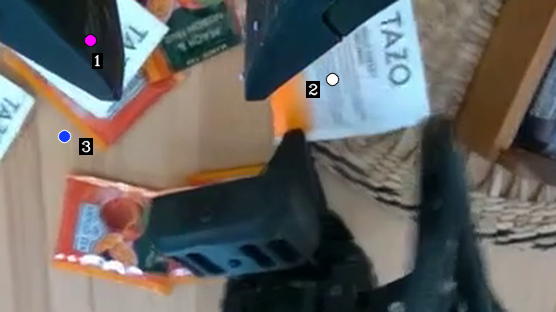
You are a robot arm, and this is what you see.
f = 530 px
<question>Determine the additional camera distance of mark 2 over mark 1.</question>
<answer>about 19.8 centimeters</answer>
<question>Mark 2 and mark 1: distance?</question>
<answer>about 20.8 centimeters</answer>
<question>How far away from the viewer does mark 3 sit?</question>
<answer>about 29.8 centimeters</answer>
